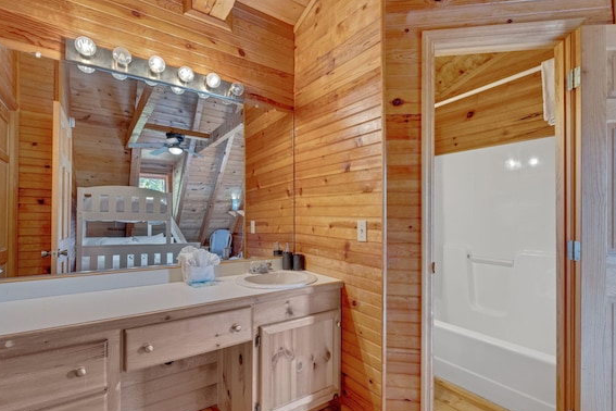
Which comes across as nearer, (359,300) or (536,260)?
(359,300)

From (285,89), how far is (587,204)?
1867 mm

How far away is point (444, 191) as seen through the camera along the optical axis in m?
2.72

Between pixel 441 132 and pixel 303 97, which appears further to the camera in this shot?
pixel 441 132

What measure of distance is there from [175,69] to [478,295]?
2.77m

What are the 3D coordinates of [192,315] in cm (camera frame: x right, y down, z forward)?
(-49, 48, 131)

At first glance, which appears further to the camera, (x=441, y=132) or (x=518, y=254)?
(x=441, y=132)

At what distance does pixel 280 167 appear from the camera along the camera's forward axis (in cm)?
224

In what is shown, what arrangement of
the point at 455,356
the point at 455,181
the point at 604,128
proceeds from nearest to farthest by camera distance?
the point at 604,128, the point at 455,356, the point at 455,181

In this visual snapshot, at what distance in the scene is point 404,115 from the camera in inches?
59.6

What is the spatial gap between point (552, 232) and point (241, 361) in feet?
7.27

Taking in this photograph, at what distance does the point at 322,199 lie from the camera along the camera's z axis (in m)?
1.94

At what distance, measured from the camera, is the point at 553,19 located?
1.35 meters

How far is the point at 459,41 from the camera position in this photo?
1468 mm

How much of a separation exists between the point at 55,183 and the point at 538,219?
2.96 meters

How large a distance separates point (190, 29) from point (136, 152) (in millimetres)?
811

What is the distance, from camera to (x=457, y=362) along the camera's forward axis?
2034 millimetres

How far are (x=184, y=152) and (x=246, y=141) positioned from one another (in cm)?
43

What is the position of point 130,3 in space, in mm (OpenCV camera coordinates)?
(-948, -1080, 1697)

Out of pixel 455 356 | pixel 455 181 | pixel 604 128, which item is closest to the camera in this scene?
pixel 604 128

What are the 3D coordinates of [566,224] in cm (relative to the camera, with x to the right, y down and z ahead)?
(116, 9, 131)

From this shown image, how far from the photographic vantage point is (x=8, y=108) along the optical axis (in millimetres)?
1409

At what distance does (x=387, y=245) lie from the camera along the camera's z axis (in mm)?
1515
